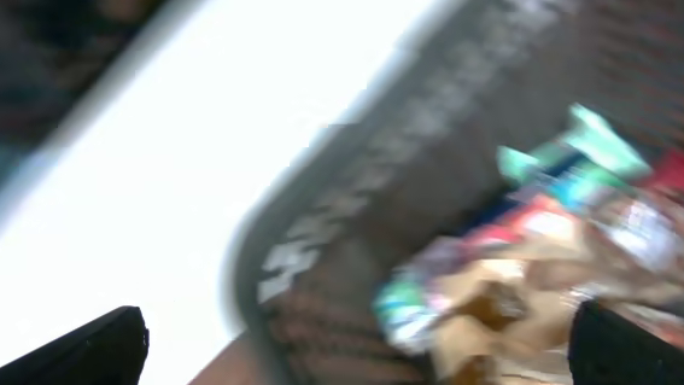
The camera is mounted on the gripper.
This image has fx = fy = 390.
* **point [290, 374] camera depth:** 285 mm.
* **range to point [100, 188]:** 412 mm.
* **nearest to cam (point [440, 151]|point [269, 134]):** Point [440, 151].
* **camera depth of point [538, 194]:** 403 mm.
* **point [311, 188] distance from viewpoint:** 351 mm.
